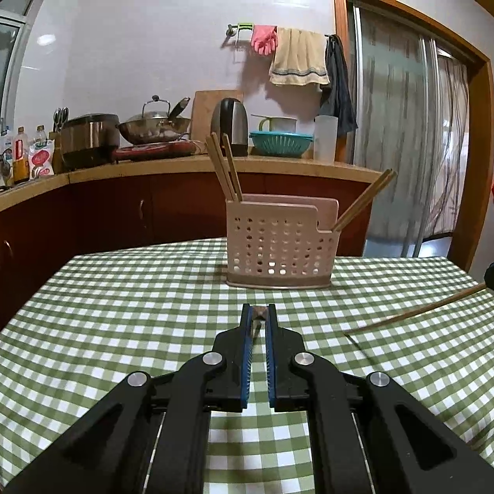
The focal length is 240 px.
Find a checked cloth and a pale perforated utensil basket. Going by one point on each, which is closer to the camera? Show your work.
Checked cloth: pixel (112, 315), depth ≈ 30.9 cm
Pale perforated utensil basket: pixel (282, 242), depth ≈ 37.2 cm
Comparison: 30.9 < 37.2
Closer: checked cloth
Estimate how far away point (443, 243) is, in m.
1.814
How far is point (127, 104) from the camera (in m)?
1.024
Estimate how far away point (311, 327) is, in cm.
32.1
